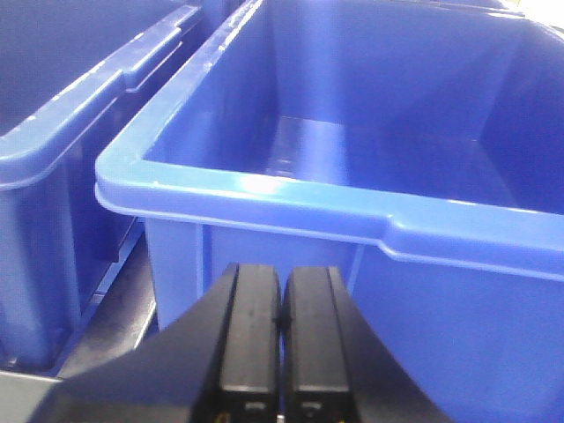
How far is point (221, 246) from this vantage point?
7.59 inches

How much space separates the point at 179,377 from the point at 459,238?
0.421 feet

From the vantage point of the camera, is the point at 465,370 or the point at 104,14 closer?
the point at 465,370

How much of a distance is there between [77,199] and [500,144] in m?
0.50

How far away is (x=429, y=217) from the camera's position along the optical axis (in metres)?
0.17

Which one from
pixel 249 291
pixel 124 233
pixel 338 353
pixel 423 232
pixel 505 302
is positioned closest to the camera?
pixel 338 353

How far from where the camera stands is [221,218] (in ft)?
0.57

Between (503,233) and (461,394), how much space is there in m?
0.11

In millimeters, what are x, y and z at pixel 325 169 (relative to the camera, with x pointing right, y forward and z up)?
(63, 516, 27)

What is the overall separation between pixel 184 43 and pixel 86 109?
19.5 cm

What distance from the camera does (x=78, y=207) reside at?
25.0 centimetres

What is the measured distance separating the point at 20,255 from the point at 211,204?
0.375 ft

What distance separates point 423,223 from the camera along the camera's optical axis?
0.17 meters

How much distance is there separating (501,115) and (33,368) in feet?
1.83

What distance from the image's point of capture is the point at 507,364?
21.3cm

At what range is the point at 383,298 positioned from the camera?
19.6 cm

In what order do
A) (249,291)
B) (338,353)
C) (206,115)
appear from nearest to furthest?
(338,353), (249,291), (206,115)

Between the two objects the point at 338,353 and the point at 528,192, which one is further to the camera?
the point at 528,192

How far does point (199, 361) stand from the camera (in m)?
0.07

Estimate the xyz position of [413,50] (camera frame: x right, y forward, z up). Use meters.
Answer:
(0.183, 0.567, 0.183)

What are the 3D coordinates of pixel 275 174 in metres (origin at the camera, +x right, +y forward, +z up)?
(0.004, 0.499, 0.021)

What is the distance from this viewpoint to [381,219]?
0.17 meters

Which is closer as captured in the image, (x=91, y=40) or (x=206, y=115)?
(x=206, y=115)
